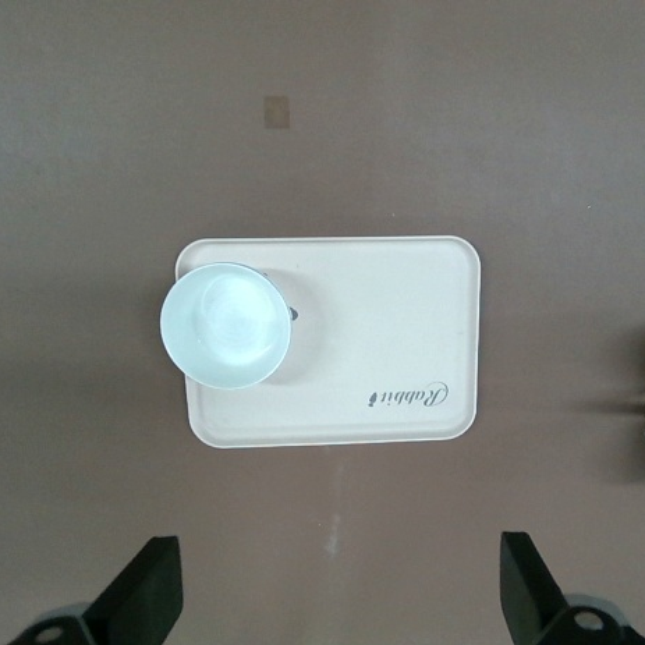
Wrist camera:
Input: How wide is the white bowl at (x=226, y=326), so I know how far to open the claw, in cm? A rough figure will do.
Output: About 12cm across.
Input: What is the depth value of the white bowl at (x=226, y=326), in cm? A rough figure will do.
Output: Maybe 54cm.
